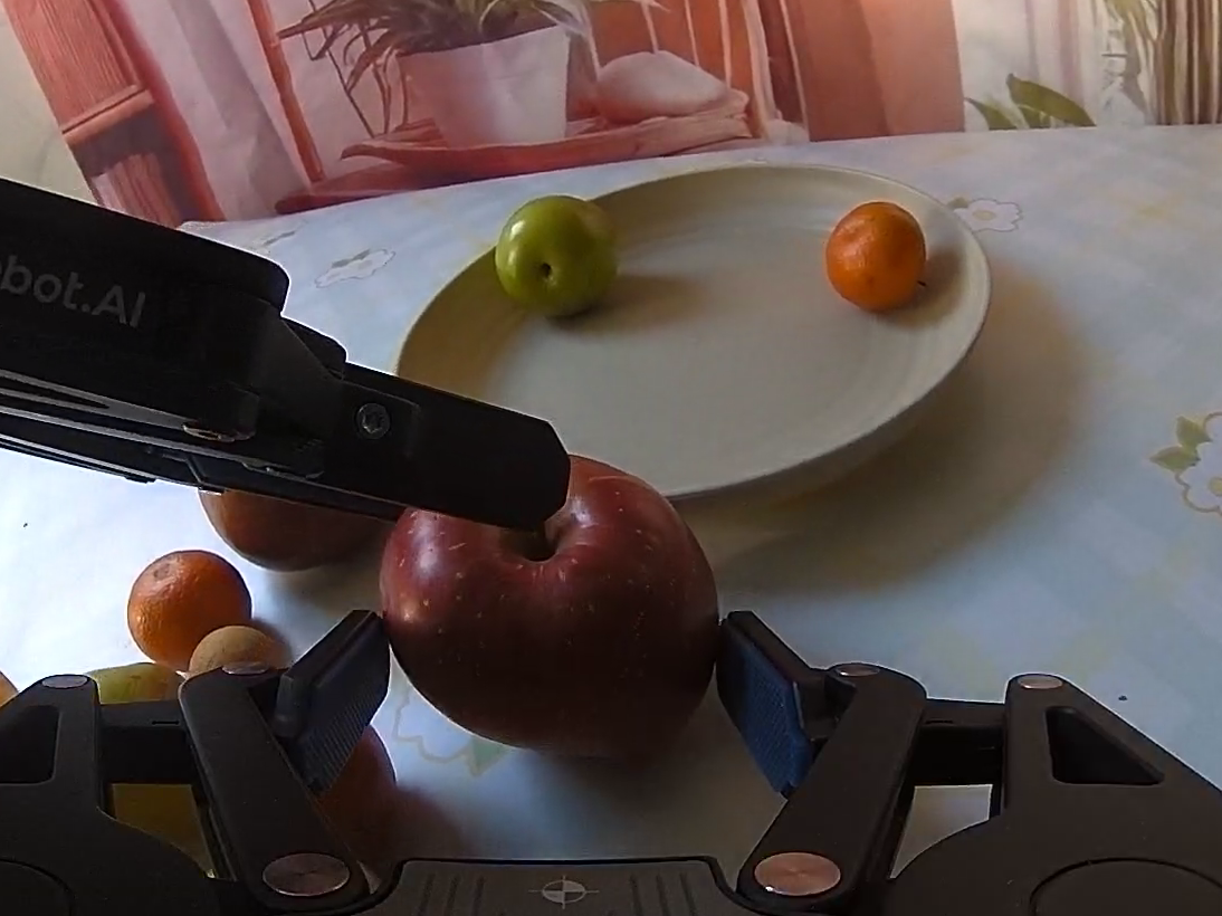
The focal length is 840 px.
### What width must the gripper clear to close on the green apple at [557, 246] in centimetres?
4.4 centimeters

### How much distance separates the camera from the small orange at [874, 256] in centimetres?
24.4 centimeters

